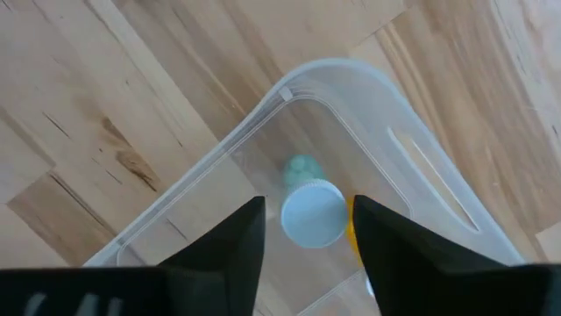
(1) Give the depth of point (283, 148) relative to the camera. A rough figure will do.
Solution: 17cm
(2) Taking 35cm as the threshold, is point (252, 36) beyond it from the camera?
Solution: No
(3) What is the depth value of point (244, 151)? A rough figure will do.
Solution: 17cm
(4) What's the straight distance from point (283, 148) over to point (173, 40)? A rough figure will do.
Solution: 9cm
(5) depth of point (173, 40)
A rough figure will do.
Solution: 15cm
(6) In this picture, how far from the camera is point (173, 218)? A rough figure will do.
Solution: 18cm
(7) How far is point (411, 261) from where the picture was taken? A rough figure will do.
Solution: 6cm
(8) Looking at this photo, what's the depth of point (328, 253)? A rough figure will do.
Solution: 19cm
